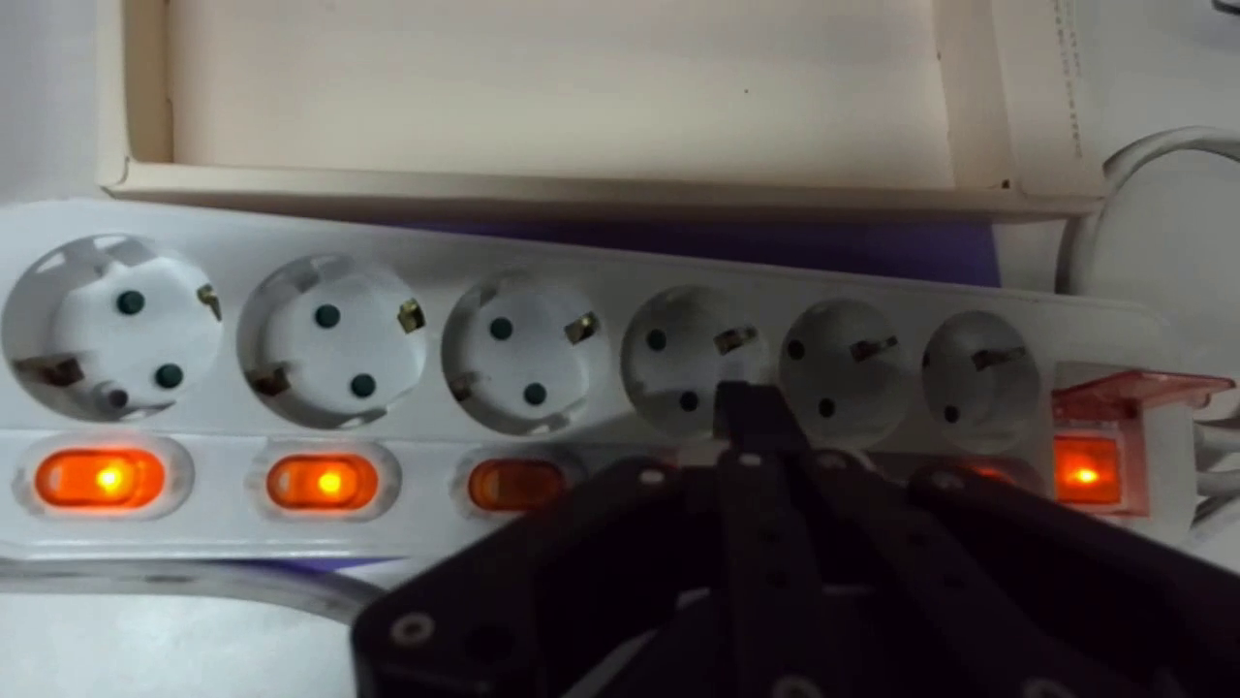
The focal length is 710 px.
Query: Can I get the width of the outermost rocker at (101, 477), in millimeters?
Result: Approx. 14 mm
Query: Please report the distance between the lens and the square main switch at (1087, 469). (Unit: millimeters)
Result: Approx. 204 mm
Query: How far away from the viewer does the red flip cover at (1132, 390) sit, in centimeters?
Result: Approx. 19 cm
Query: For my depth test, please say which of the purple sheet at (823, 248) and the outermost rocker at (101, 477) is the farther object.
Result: The purple sheet
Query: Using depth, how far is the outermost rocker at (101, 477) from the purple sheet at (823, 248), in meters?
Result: Approx. 0.20 m
